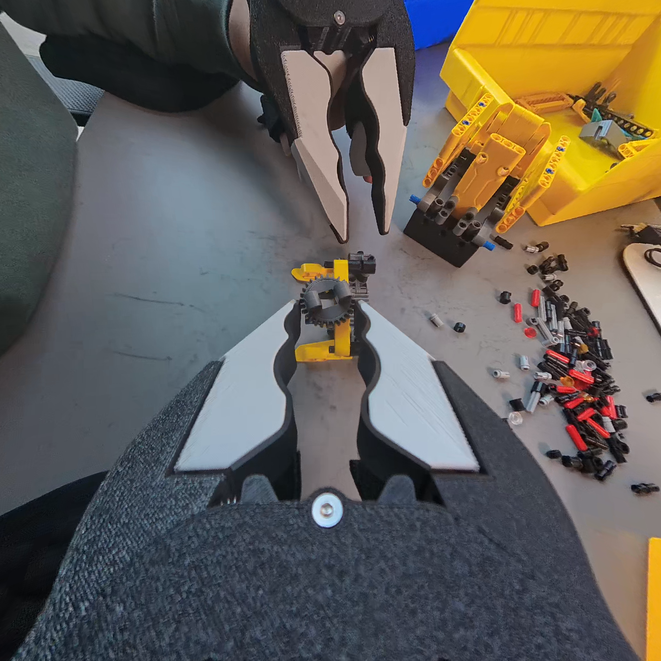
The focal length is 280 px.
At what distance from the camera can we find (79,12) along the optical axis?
20.7 centimetres

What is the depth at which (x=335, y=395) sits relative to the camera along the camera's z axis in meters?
0.17

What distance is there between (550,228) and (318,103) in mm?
250

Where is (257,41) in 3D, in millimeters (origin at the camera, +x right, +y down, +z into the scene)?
(-38, -149, 143)

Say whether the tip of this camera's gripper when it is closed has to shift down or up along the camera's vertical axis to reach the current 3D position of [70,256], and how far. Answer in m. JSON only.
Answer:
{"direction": "up", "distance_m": 0.034}

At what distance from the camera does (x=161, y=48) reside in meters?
0.22

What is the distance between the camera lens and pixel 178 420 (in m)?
0.07

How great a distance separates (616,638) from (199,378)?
0.328 ft

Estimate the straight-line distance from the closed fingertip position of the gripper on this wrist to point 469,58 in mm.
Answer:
308

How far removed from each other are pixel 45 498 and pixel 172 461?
0.12 m

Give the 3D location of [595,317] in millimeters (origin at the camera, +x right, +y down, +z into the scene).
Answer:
(224, -11, 235)

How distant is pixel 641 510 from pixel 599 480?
3.0 centimetres

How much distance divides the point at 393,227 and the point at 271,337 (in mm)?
178

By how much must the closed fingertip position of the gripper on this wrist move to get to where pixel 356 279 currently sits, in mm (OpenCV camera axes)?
(15, -16, 13)

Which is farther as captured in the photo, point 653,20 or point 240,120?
point 653,20

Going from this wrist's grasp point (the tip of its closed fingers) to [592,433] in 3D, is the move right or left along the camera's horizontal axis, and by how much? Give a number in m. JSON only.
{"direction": "right", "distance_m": 0.177}

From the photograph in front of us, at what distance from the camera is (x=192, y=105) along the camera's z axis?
25.1cm

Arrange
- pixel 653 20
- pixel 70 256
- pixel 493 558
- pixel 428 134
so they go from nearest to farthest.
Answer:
pixel 493 558 → pixel 70 256 → pixel 428 134 → pixel 653 20

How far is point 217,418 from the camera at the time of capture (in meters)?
0.07

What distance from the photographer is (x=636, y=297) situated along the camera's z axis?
25.1 cm

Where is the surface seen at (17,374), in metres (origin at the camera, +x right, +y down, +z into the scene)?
(-0.170, 0.024, 0.151)

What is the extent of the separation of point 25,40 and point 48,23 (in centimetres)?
6.8

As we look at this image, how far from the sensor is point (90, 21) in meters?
0.21

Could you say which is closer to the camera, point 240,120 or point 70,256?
point 70,256

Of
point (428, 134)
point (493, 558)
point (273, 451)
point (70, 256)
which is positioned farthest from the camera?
point (428, 134)

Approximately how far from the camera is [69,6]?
203 millimetres

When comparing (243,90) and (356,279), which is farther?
(243,90)
